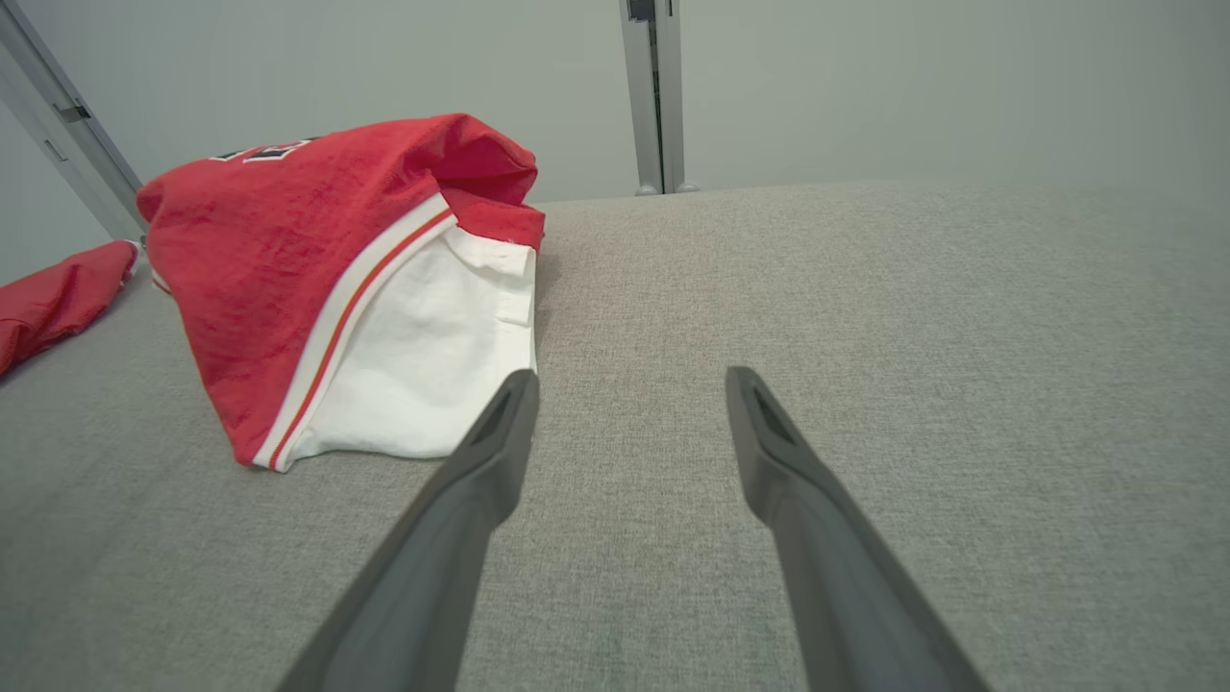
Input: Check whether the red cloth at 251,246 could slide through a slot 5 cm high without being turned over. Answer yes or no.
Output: No
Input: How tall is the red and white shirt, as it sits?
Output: 10.7 cm
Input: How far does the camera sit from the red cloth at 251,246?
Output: 21.7 cm
